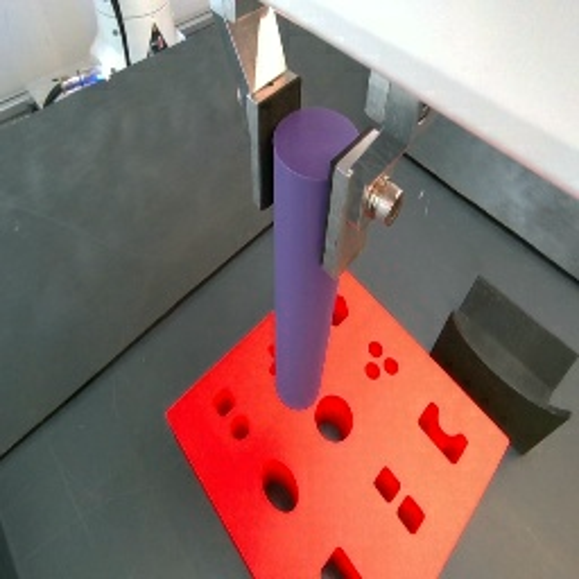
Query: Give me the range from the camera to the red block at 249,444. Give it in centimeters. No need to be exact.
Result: I'd estimate 32 centimeters.
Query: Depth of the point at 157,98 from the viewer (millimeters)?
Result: 422 millimeters, roughly.
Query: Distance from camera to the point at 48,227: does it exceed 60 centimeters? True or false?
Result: False
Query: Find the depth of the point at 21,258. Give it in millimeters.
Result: That's 356 millimeters.
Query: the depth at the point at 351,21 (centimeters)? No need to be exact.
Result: About 7 centimeters from the camera.
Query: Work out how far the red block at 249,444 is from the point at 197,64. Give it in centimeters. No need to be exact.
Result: The distance is about 35 centimeters.
